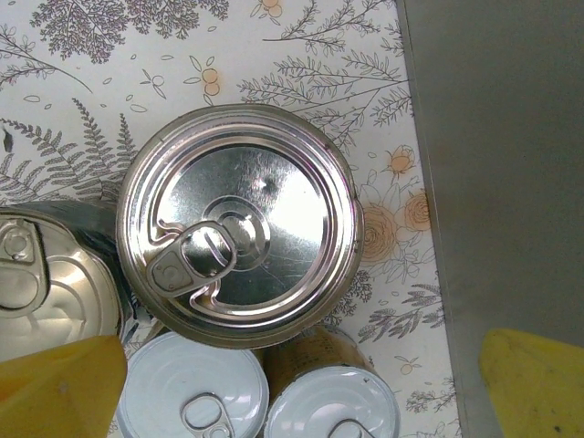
> How do I reposition the tool tip sideways and up or down so it's aimed at the white lid at x=329, y=396? Round it. Write numbers in words.
two centimetres to the right and nine centimetres down
> State whether the silver pull-tab lid at x=202, y=255 appears left or right of the gripper.
left
> how far sideways is the silver-topped can at x=66, y=294 from the tool tip
Round it. Write numbers in words.
eight centimetres to the left
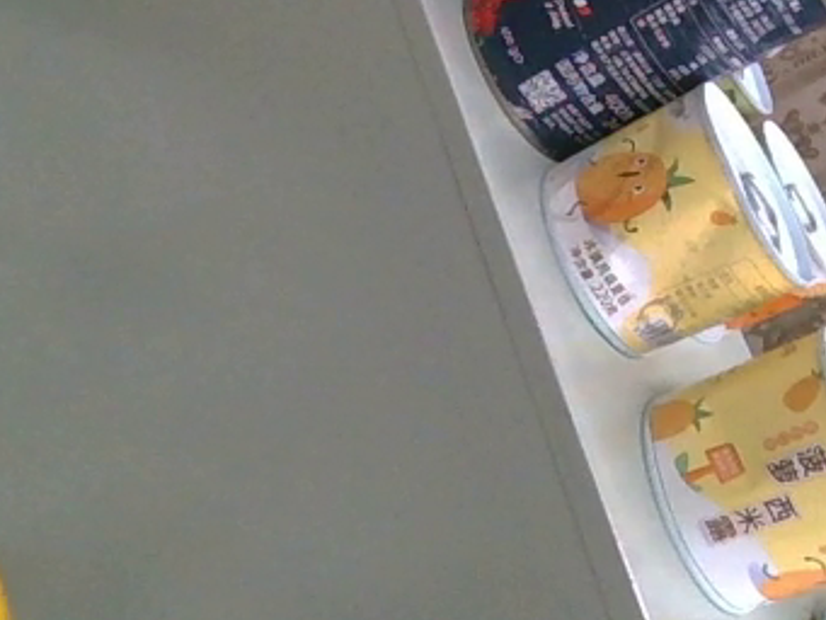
> State whether the yellow can at x=677, y=236 appears left or right of the gripper.
right
